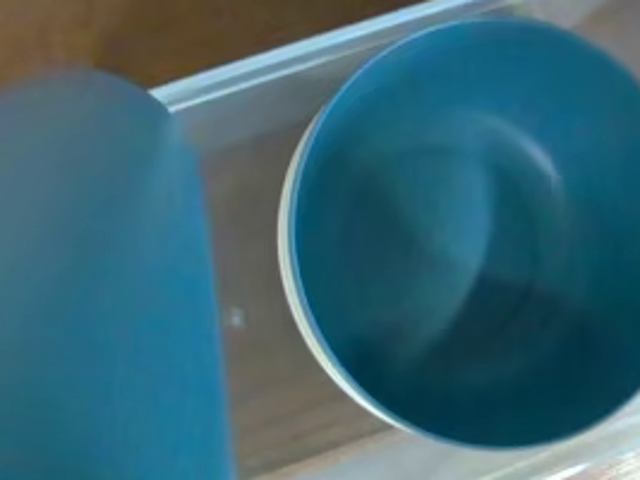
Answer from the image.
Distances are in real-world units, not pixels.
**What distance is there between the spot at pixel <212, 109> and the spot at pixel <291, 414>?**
The segment joining the spot at pixel <212, 109> and the spot at pixel <291, 414> has a length of 15.9 cm.

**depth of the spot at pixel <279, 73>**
The spot at pixel <279, 73> appears at a camera distance of 29.7 cm.

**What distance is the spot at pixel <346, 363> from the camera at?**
Along the camera's viewing axis, the spot at pixel <346, 363> is 35.1 cm out.

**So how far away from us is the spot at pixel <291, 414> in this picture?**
The spot at pixel <291, 414> is at a depth of 37.8 cm.

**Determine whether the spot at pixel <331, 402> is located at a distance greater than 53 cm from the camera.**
No

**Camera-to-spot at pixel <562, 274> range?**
Relative to the camera, the spot at pixel <562, 274> sits at a depth of 37.6 cm.

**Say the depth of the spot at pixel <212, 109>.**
From the viewpoint of this photo, the spot at pixel <212, 109> is 29.9 cm away.

